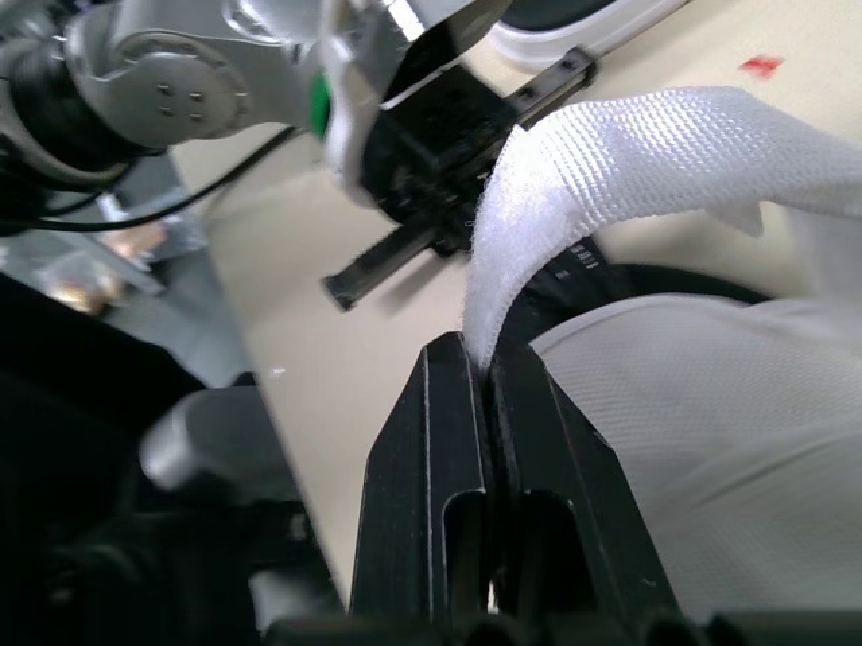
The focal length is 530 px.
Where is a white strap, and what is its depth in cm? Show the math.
Pixel: (605, 148)
Opposite edges: (471, 258), (810, 125)
Span in pixels = sqrt((810 - 471)^2 + (258 - 125)^2) = 364 px
Physical span: about 5.5 cm
Depth = focal length * physical span / span in pixels = 530 * 5.5 / 364 = 8.0 cm
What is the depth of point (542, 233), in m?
0.076
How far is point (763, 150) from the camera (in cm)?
7.5
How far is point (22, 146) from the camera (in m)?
0.232
